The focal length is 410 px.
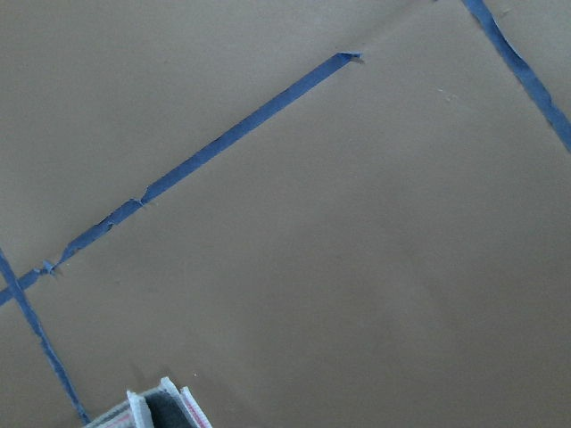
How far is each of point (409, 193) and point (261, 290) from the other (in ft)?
0.400

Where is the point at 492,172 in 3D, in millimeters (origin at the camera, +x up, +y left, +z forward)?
(26, -132, 265)

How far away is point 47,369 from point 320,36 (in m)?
0.328

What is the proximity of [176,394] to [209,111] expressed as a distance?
20.9 cm

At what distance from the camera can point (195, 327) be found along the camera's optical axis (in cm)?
30.3

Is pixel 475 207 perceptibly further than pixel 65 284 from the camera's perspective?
No

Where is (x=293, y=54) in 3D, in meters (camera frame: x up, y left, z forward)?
(0.110, -0.005, 0.288)

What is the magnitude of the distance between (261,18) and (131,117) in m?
0.121

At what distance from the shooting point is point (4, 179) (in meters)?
0.332

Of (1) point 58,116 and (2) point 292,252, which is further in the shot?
(1) point 58,116

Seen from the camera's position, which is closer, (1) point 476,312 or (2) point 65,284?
(1) point 476,312

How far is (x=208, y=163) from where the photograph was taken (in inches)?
11.83

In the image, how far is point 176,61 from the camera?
0.999ft

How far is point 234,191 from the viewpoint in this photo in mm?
297

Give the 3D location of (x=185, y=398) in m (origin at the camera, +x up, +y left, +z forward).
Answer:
(-0.136, 0.075, 0.303)

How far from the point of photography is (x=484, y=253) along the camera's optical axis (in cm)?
26.6

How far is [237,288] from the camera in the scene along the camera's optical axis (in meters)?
0.297

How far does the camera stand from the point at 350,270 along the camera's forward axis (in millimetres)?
283

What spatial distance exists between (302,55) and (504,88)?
134 mm

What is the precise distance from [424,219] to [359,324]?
8.3cm

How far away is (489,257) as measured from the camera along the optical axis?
0.872ft
